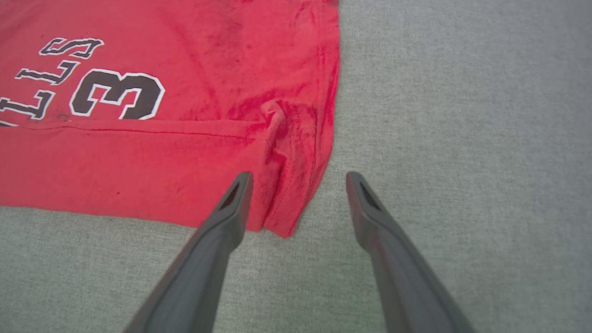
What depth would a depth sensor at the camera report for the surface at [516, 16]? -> roughly 202 mm
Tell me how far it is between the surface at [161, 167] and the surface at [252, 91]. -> roughly 82 mm
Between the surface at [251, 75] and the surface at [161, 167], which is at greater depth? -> the surface at [251, 75]
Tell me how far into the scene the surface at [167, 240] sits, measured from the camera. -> roughly 152 mm
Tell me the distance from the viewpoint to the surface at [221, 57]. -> roughly 189 mm
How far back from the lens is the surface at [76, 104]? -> roughly 188 mm
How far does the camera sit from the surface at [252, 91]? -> roughly 173 mm
